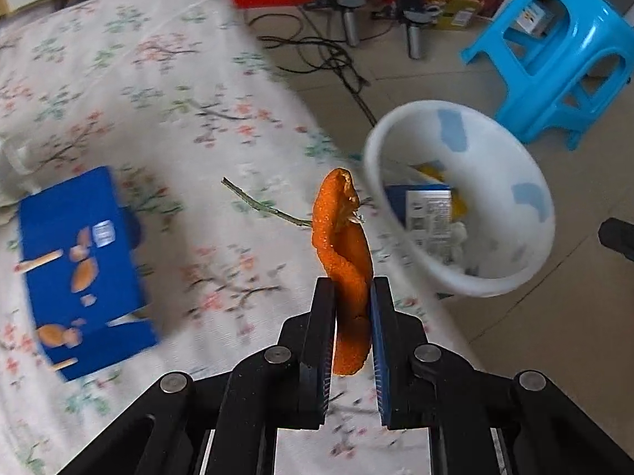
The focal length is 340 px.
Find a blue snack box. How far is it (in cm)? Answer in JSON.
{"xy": [86, 271], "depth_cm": 12.6}
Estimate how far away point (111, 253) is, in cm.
13.5
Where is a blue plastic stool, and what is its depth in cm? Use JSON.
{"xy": [558, 49], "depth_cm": 69.7}
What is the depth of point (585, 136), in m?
1.056
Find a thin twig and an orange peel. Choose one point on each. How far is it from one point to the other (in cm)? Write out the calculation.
Thin twig: pixel (264, 207), depth ≈ 19.5 cm
Orange peel: pixel (339, 238), depth ≈ 11.5 cm
Difference in the image plane ≈ 4.8 cm
Depth difference = 19.5 - 11.5 = 8.0 cm
Total distance = sqrt(difference in the image plane^2 + depth difference^2) = sqrt(4.8^2 + 8.0^2) = 9.3 cm
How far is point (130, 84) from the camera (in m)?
0.203
